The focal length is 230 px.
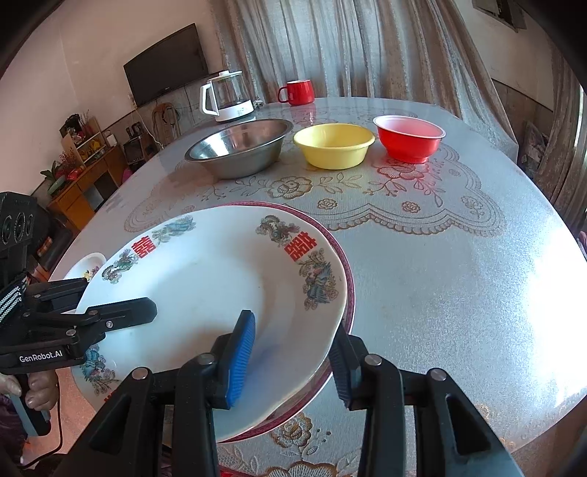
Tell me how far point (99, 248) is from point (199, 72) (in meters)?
2.098

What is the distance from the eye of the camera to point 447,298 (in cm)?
14.4

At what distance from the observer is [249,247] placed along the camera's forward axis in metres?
0.179

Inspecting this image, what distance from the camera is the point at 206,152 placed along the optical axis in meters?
0.338

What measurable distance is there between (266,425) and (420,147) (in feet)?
1.128

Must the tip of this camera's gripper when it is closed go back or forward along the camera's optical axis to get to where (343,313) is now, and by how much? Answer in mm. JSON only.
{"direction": "back", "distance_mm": 24}

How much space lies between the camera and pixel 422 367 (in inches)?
4.59

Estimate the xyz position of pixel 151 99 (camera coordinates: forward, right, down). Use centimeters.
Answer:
(162.0, -145.2, -166.7)

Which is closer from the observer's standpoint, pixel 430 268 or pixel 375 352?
pixel 375 352

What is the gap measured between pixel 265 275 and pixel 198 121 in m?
2.356

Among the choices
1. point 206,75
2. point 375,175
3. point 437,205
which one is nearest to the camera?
point 437,205

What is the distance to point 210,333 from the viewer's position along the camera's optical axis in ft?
0.468

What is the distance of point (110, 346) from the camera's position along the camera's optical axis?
11.3 centimetres

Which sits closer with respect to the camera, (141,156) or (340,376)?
(340,376)

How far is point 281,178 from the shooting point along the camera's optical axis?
295 millimetres

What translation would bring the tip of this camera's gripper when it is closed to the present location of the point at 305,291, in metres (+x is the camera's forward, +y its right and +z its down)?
(0.008, 0.009, -0.015)

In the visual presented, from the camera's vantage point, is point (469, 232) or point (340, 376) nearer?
point (340, 376)

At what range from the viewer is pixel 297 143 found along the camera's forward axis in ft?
0.903

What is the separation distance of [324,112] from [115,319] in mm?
628

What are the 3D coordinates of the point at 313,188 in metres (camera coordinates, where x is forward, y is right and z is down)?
(0.267, 0.030, -0.083)

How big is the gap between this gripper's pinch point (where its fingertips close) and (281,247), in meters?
0.056

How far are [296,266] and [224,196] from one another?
0.615 feet

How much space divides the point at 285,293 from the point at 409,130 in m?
0.344

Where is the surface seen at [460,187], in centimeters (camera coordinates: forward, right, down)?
(23.2, 23.7, -9.5)

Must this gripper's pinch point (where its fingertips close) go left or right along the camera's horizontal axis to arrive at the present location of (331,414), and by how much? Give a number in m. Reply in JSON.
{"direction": "right", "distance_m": 0.025}

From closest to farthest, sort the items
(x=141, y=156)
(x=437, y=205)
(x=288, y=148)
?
(x=437, y=205) < (x=288, y=148) < (x=141, y=156)

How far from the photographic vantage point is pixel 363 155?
274 mm
